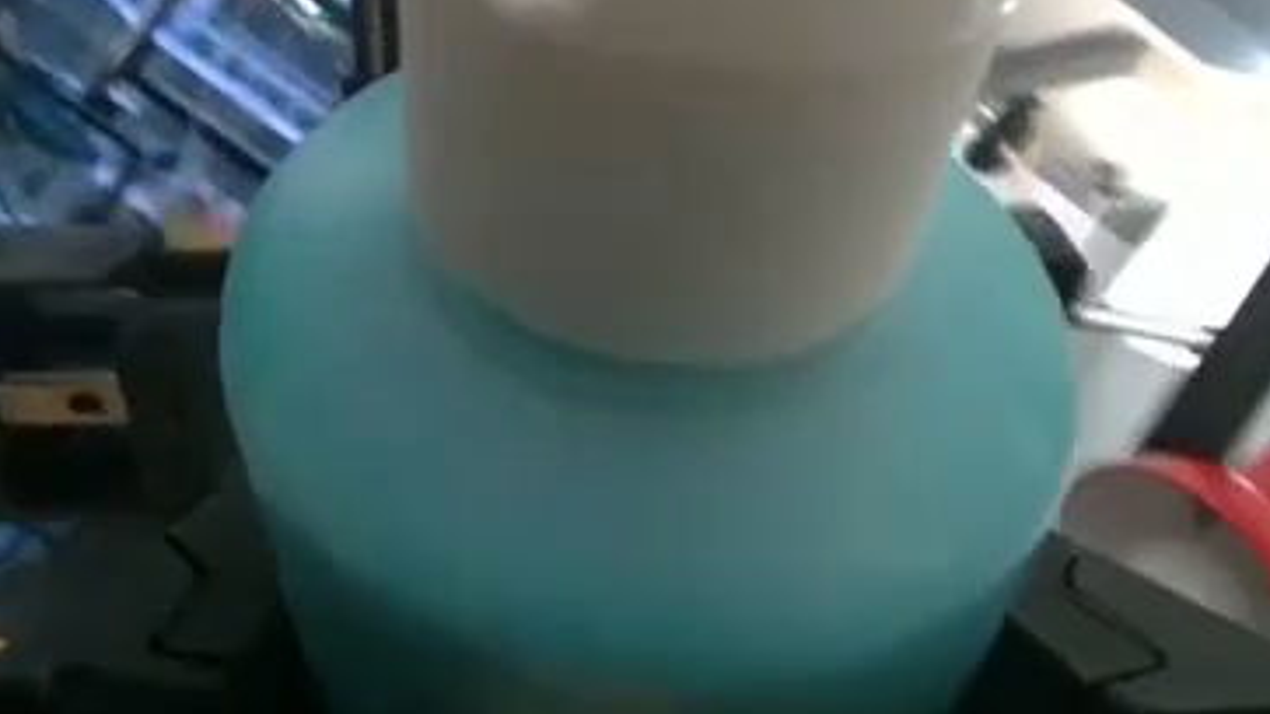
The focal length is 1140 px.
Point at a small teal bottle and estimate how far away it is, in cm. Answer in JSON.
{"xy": [652, 390], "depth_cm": 5.5}
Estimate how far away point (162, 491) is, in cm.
18.7
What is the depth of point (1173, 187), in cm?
417.6
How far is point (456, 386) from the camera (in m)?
0.056
